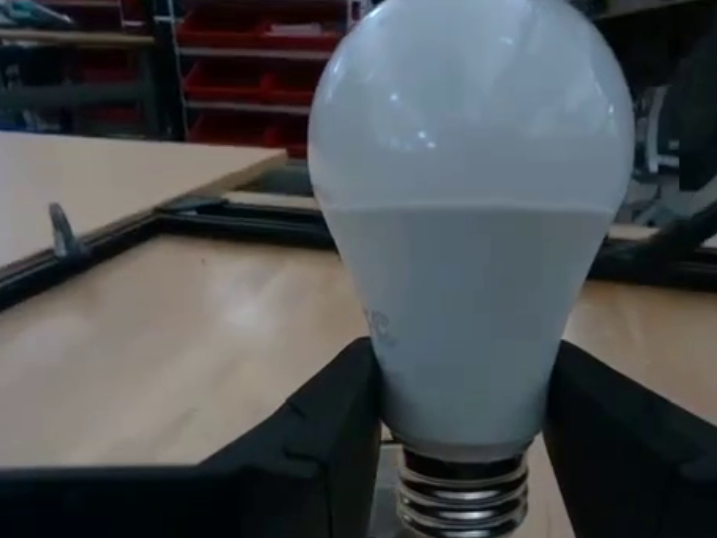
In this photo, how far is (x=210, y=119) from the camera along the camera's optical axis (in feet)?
11.255

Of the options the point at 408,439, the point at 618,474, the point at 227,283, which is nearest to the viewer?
the point at 618,474

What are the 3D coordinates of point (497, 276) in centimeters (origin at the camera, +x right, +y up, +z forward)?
(2.1, -0.1, 7.6)

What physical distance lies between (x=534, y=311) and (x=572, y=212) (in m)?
0.017

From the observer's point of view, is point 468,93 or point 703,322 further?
point 703,322

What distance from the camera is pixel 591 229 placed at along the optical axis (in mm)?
77

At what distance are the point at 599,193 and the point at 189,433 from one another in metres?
0.262

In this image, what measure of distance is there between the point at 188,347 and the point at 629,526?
333 mm

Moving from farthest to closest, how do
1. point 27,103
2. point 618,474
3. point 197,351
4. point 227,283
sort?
point 27,103
point 227,283
point 197,351
point 618,474

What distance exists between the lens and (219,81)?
3370mm

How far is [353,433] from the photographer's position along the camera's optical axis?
7.2cm

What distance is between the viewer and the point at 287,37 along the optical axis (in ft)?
10.035

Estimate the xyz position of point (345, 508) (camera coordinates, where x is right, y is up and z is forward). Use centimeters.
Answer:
(-0.2, -3.2, 6.8)

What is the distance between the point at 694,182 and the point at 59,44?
3.969 m

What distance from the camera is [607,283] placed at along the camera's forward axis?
0.451 meters

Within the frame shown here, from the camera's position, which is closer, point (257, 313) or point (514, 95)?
point (514, 95)

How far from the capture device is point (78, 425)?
0.952 feet

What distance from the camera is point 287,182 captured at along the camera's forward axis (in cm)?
88.5

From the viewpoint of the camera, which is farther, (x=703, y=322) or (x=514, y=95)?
(x=703, y=322)

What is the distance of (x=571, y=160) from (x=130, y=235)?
53.8 cm

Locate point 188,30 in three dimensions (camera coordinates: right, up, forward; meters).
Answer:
(-1.032, 1.460, 3.267)

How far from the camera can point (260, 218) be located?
0.582m

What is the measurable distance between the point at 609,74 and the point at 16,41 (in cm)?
372.3
